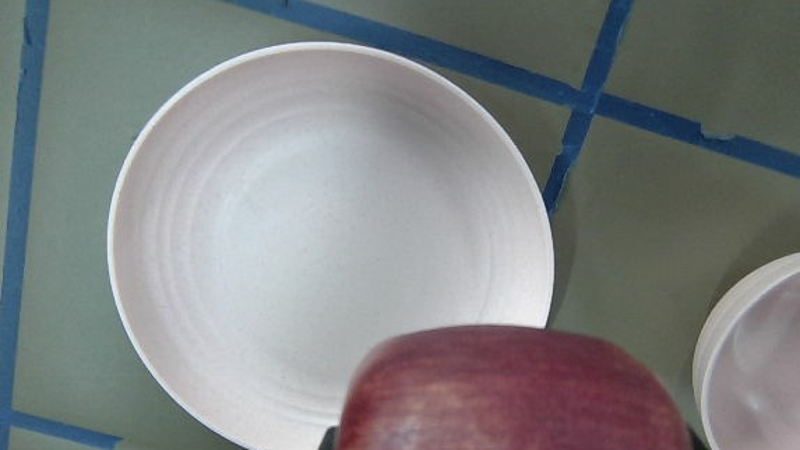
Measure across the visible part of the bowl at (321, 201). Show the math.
True size ≈ 19.0 cm
Edges: (130, 339), (500, 126)
Size in pixels = √((500 − 130)² + (339 − 126)²) = 427 px
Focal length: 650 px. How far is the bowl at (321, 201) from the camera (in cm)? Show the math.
Depth = focal length × true size / size in pixels = 650 × 19.0 / 427 = 28.9 cm
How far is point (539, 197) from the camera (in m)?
0.278
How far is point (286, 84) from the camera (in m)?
0.273
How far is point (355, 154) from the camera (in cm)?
29.5
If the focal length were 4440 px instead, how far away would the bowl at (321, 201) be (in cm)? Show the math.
Depth = focal length × true size / size in pixels = 4440 × 19.0 / 427 = 197.6 cm
